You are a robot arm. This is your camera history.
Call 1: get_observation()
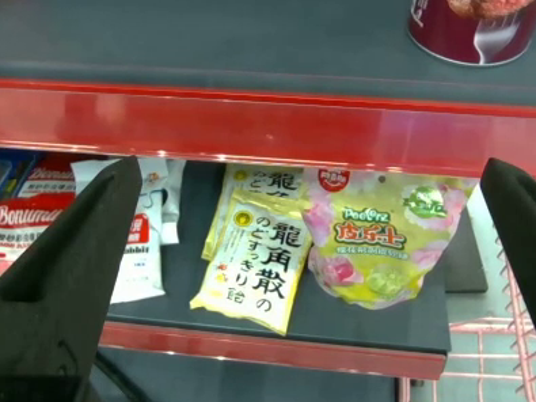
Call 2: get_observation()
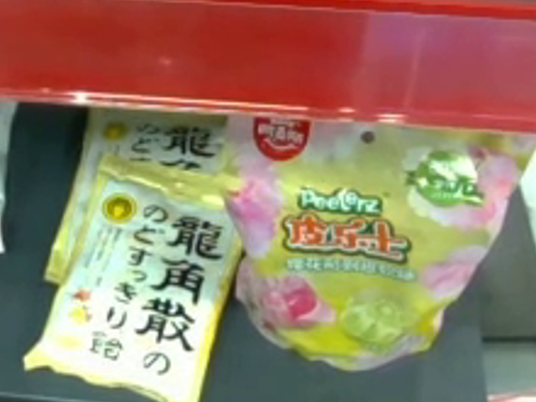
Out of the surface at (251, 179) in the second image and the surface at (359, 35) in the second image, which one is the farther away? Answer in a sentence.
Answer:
The farther one is the surface at (251, 179) in the second image.
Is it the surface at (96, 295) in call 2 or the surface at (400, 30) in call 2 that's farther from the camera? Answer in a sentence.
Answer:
The farther one is the surface at (96, 295) in call 2.
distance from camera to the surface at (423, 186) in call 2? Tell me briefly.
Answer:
49.1 cm, roughly.
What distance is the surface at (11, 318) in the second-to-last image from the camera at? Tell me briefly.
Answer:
Approximately 7.5 cm.
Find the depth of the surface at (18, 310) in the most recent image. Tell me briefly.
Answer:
Estimated at 62.0 cm.
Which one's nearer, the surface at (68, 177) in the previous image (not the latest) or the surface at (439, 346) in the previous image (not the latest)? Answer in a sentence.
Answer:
The surface at (439, 346) in the previous image (not the latest) is nearer.
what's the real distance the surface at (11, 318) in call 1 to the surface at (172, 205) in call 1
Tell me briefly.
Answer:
Looks like 60.9 cm.
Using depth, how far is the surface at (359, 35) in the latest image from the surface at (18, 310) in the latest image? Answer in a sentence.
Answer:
The distance is about 46.3 cm.
